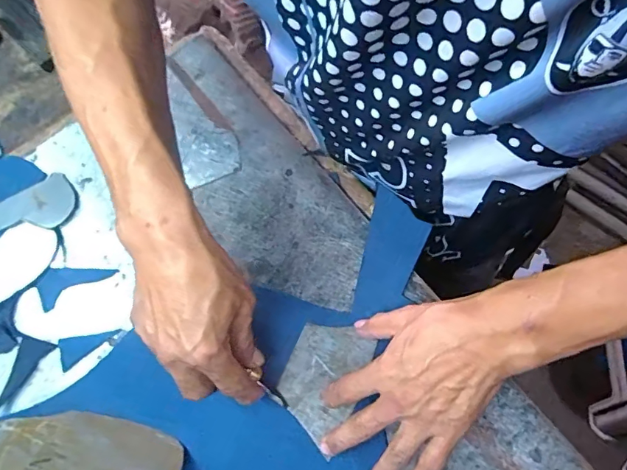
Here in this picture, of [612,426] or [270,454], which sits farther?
[612,426]

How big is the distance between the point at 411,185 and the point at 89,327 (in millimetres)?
318

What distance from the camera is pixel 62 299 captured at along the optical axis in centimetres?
44.5

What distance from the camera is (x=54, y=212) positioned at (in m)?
0.48

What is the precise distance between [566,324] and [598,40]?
0.511 feet

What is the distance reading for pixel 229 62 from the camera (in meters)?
0.53

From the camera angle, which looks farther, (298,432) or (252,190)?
(252,190)

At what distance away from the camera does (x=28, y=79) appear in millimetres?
599

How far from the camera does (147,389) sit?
0.41 m

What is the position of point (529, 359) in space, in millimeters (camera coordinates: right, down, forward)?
(135, 78, 273)

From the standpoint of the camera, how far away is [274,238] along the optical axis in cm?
44.5

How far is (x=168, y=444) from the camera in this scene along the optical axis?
373mm

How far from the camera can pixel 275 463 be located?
0.39 metres

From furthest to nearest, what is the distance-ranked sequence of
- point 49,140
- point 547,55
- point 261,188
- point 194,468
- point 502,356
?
1. point 49,140
2. point 261,188
3. point 194,468
4. point 502,356
5. point 547,55

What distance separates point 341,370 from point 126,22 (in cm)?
30.0

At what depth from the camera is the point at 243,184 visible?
0.47m

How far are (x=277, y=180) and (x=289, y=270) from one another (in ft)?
0.31

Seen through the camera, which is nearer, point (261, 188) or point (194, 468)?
point (194, 468)

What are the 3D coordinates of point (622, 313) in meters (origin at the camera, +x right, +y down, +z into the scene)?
(0.179, 0.045, 0.251)

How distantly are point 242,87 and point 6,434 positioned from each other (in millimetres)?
380

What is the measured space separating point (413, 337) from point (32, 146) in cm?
45.7

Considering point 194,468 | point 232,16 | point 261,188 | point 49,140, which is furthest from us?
point 232,16

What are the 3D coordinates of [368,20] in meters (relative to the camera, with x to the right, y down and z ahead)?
(0.028, -0.109, 0.238)
